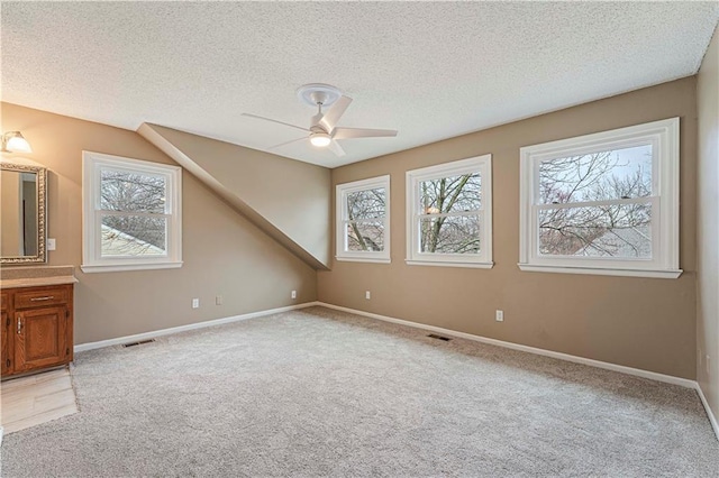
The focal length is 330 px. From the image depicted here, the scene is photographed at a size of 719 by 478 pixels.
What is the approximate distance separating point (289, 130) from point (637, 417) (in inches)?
167

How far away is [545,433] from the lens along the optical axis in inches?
85.2

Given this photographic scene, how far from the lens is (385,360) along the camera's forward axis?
3473 millimetres

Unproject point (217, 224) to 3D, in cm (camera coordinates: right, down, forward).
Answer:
(-211, -21, 494)

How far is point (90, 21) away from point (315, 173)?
3.89 meters

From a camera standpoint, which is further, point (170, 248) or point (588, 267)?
point (170, 248)

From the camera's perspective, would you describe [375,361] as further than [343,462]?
Yes

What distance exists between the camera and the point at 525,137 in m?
3.78

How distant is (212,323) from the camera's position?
4.85 meters

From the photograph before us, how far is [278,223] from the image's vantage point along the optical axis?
17.1ft

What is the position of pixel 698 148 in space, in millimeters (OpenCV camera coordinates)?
(2755, -736, 2703)

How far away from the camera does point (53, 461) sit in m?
1.88

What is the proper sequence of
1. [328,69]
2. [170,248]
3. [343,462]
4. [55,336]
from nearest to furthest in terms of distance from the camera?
[343,462] → [328,69] → [55,336] → [170,248]

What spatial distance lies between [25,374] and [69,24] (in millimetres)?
3009

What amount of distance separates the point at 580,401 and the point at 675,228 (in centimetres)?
170

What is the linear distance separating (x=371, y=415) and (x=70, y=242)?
3.72 meters

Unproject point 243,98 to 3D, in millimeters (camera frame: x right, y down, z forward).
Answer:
(-1116, -1353, 3189)

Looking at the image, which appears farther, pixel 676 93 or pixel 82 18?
pixel 676 93

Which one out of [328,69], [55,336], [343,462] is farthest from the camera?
[55,336]

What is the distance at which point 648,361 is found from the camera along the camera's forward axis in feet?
9.78

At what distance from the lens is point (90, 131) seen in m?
3.81

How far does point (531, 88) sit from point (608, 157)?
111 centimetres

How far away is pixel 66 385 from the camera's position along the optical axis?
2879 mm
